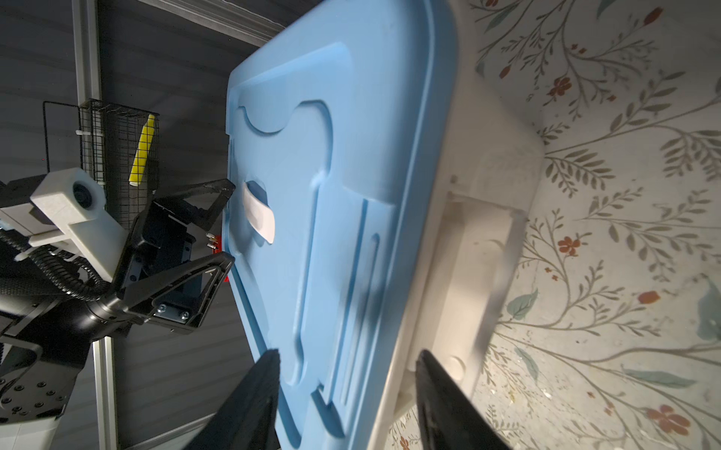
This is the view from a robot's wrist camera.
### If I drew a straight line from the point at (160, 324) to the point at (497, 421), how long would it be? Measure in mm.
308 millimeters

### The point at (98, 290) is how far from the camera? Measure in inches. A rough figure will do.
9 inches

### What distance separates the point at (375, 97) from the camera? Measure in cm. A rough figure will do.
8 centimeters

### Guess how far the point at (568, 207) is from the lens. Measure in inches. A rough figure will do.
7 inches

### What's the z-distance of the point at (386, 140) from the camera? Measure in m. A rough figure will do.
0.08 meters

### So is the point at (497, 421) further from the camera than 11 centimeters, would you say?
yes

